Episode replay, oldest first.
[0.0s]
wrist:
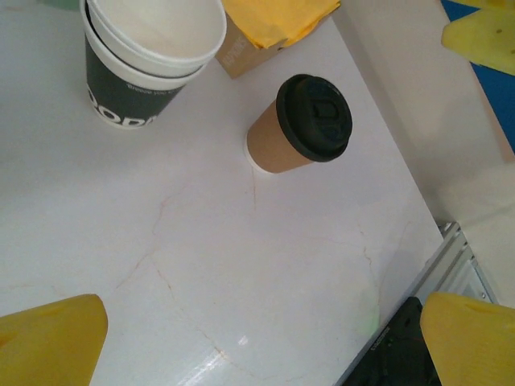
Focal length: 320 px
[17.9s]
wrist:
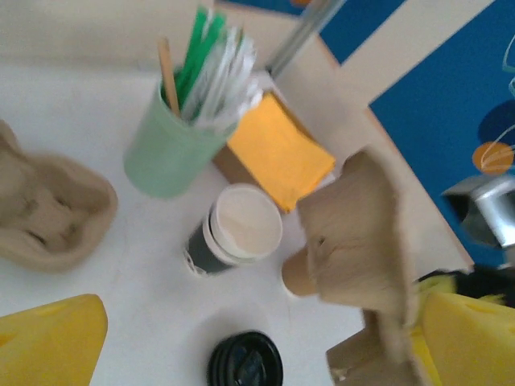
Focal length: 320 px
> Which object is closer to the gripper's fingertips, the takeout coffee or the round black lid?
takeout coffee
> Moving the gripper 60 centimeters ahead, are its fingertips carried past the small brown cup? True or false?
true
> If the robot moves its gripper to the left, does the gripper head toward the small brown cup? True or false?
false
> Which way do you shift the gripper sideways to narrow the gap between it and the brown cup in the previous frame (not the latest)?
right
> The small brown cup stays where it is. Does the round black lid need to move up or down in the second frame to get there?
up
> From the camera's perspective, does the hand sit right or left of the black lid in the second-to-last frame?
left
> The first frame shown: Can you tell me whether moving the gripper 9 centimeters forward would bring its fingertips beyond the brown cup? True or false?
false
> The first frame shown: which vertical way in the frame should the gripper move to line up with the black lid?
up
